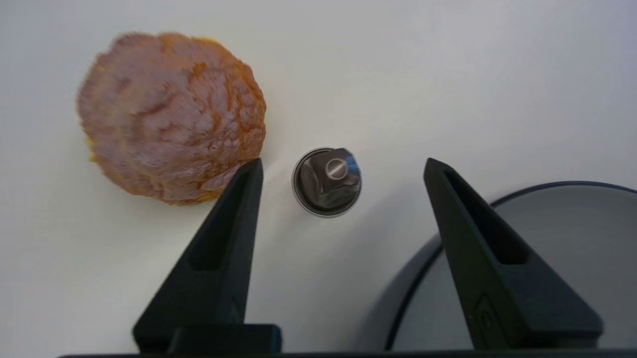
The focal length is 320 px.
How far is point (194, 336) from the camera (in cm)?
6.1
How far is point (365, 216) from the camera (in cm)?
16.8
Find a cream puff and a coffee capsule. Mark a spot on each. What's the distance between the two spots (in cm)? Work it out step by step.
Cream puff: pixel (169, 117), depth ≈ 11.0 cm
Coffee capsule: pixel (327, 181), depth ≈ 14.7 cm
Difference in the image plane ≈ 5.9 cm
Depth difference = 14.7 − 11.0 = 3.7 cm
Total distance = √(difference in the image plane² + depth difference²) = √(5.9² + 3.7²) = 7.0 cm
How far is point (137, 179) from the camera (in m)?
0.120
